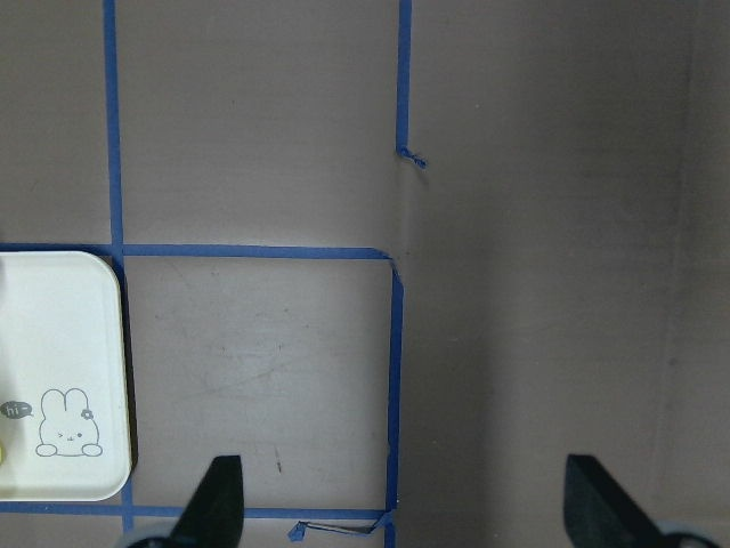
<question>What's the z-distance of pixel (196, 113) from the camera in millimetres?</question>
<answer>About 439 mm.</answer>
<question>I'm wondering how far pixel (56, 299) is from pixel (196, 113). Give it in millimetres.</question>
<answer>About 201 mm.</answer>
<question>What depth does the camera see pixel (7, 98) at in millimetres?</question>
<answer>About 436 mm.</answer>
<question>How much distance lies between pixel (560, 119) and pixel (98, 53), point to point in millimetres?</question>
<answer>About 385 mm.</answer>
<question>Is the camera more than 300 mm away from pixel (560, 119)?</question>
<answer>Yep.</answer>
